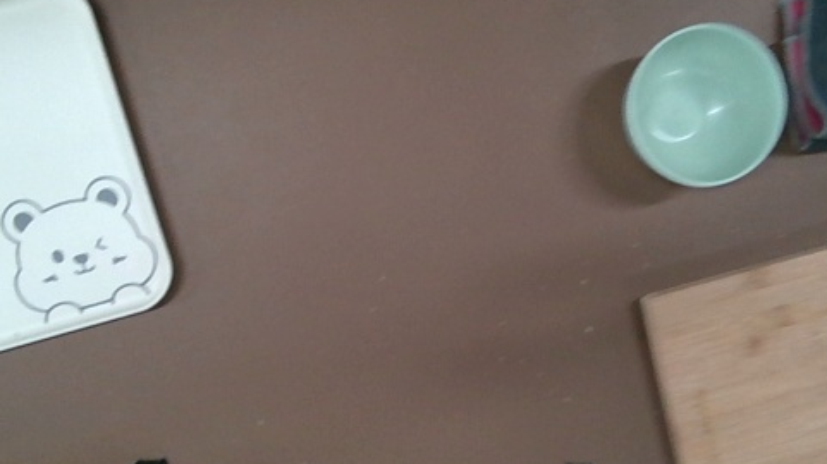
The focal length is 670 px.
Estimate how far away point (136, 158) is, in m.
0.530
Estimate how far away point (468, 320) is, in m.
0.556
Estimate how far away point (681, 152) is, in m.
0.533
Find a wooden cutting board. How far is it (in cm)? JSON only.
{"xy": [803, 380], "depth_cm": 55.8}
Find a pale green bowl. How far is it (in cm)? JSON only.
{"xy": [705, 107], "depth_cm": 53.2}
